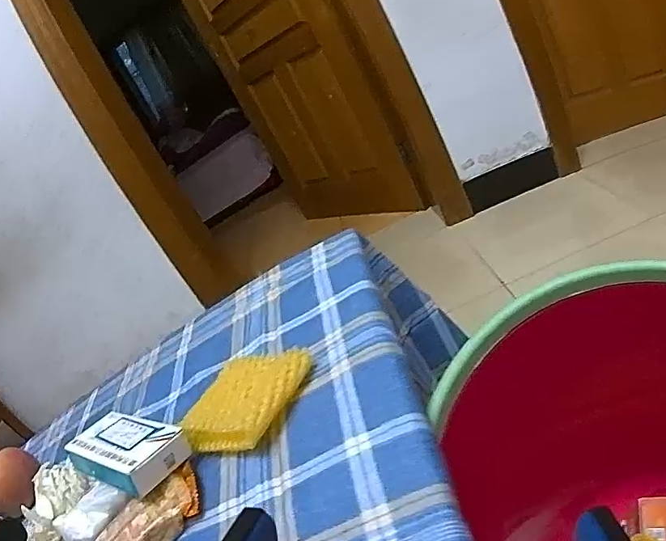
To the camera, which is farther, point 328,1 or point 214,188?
point 214,188

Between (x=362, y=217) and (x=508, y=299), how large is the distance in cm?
106.6

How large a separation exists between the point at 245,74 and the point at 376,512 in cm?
219.6

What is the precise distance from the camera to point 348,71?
1709 millimetres

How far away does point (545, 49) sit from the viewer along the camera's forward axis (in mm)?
1451

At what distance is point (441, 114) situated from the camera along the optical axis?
1.531m

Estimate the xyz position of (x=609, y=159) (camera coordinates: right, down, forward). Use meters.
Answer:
(0.969, -0.453, 1.587)

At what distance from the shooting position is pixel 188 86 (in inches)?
147.20

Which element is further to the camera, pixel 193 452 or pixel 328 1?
pixel 328 1

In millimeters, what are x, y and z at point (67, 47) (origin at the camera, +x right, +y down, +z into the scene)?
(-864, -756, 1320)

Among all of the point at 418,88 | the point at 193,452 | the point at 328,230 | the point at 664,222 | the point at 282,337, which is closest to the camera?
the point at 193,452

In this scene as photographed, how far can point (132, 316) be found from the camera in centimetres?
172.5

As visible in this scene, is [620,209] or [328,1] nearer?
[620,209]

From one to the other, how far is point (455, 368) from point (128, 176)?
149.8 cm

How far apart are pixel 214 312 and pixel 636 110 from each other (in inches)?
77.65

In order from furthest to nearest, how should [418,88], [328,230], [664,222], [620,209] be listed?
[328,230] → [418,88] → [620,209] → [664,222]

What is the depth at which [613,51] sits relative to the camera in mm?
1627

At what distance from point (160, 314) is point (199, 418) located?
1.540 meters

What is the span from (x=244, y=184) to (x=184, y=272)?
184.4 cm

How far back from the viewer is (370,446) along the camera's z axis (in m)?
0.231

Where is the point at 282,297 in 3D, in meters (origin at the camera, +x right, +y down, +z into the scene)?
(-0.044, 0.023, 0.427)

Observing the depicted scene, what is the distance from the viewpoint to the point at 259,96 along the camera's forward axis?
214.6 cm

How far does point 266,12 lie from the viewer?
1.764 metres
